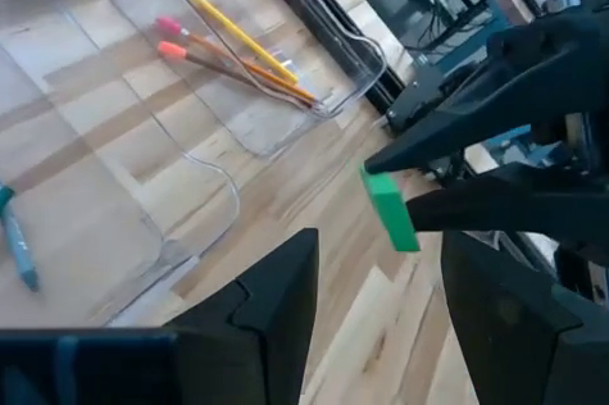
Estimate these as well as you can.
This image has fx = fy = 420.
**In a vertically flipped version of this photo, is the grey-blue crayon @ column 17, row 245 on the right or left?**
left

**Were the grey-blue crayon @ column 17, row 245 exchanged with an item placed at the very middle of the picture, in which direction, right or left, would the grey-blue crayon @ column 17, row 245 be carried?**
right

